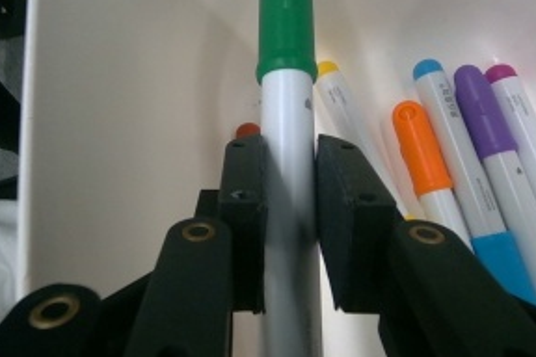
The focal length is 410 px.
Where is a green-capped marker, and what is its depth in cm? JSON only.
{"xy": [285, 49], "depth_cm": 10.7}
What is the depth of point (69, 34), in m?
0.101
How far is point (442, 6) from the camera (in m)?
0.197
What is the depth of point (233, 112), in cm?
21.2
